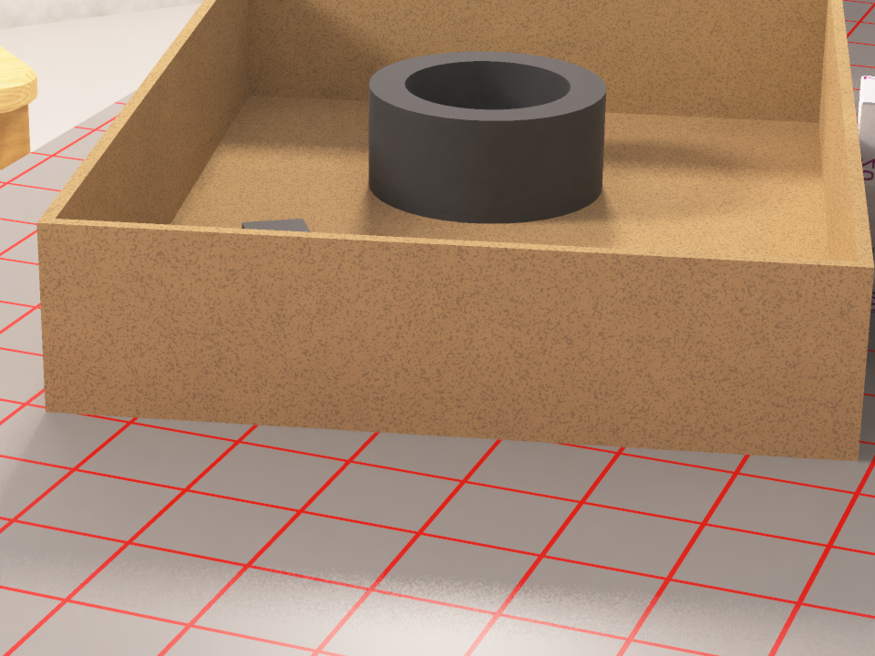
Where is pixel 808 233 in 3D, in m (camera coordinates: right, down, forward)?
(0.164, -0.042, 1.153)

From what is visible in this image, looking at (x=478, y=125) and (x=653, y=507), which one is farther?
(x=478, y=125)

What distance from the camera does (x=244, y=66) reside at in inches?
51.74

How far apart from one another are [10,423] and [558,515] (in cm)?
21.1

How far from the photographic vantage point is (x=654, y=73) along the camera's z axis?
130.3cm

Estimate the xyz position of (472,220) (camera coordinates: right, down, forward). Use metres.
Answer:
(0.016, -0.048, 1.159)

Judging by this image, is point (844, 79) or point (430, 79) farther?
point (430, 79)

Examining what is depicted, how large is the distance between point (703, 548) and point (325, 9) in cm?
51.5

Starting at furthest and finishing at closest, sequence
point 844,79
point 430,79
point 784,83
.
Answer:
point 784,83 > point 430,79 > point 844,79

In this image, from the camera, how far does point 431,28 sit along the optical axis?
130.7 cm

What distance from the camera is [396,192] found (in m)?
1.173

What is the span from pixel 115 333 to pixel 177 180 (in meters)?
0.218

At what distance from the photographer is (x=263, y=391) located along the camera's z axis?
0.957 metres

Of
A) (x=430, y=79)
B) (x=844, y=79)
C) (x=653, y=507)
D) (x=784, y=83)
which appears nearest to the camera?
(x=653, y=507)

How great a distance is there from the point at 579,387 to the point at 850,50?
1.812 feet

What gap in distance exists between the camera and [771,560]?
86.7 cm

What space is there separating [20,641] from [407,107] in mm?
416

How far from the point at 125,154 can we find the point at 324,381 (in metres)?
0.161

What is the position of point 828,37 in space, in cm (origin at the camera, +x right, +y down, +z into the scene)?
(18.7, -13.9, 124.4)

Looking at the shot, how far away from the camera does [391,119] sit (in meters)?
1.163

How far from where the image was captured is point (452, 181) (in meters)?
1.154

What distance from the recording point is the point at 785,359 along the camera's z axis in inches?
36.57
